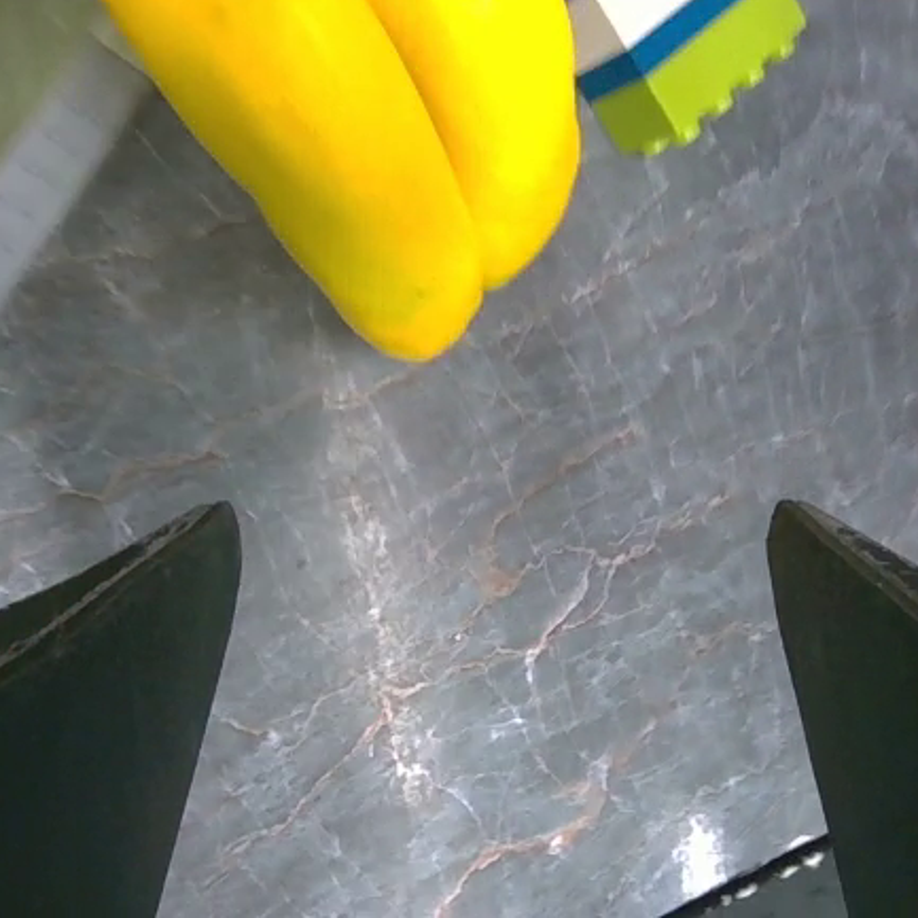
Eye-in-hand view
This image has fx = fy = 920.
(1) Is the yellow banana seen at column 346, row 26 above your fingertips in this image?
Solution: yes
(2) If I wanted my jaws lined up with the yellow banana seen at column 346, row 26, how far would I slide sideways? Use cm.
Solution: 2.3 centimeters left
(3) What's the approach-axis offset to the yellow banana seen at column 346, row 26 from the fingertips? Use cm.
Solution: 5.2 centimeters
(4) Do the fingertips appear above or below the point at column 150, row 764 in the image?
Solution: above
